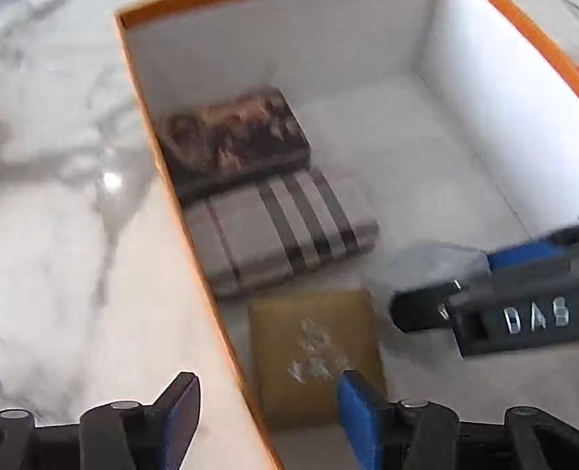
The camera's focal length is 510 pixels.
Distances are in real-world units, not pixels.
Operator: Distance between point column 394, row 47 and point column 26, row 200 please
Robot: around 27.0cm
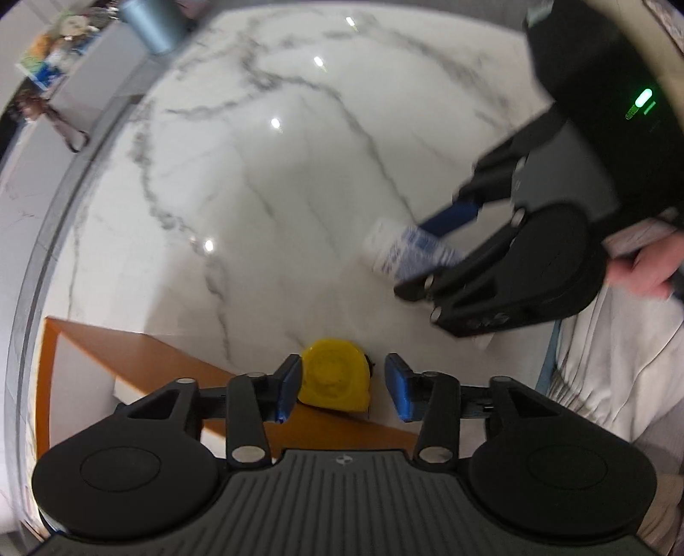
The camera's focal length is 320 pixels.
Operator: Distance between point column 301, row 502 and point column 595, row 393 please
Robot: around 23.1cm
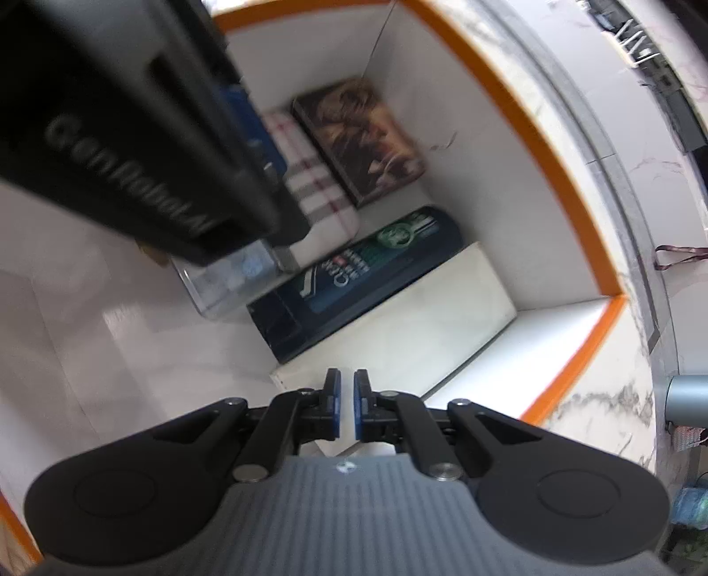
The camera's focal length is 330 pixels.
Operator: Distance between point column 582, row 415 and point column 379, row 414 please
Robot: around 27.1cm
